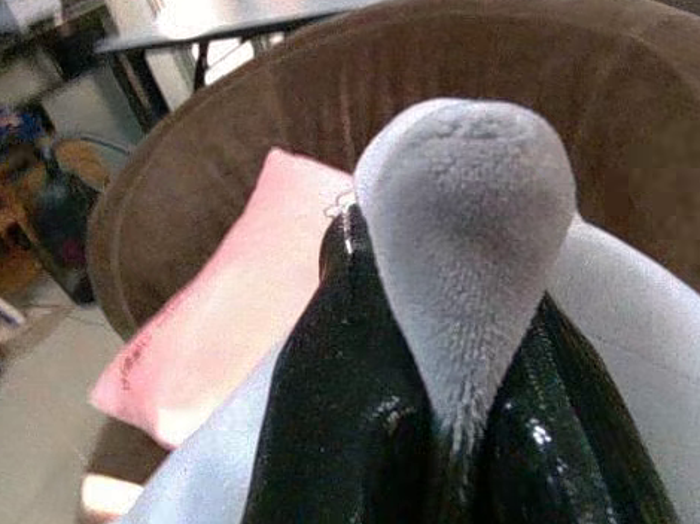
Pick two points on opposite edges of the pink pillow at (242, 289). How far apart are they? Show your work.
Physical span ≈ 35.8 cm
Edge pixels: (139, 426), (333, 170)
Apparent span = sqrt((333 - 139)^2 + (426 - 170)^2) = 321 px
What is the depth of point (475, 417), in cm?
5.8
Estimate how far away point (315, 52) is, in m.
0.84
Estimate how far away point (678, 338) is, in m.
0.09
